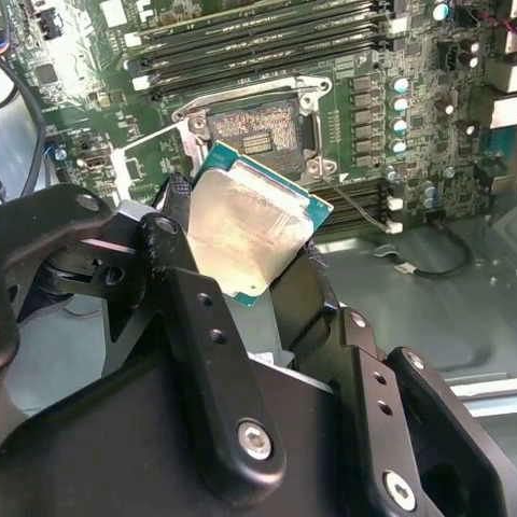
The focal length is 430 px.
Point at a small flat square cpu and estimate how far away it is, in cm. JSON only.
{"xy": [246, 231], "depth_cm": 14.3}
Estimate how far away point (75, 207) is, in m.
0.099
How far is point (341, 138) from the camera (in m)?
0.285
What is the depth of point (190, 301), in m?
0.083
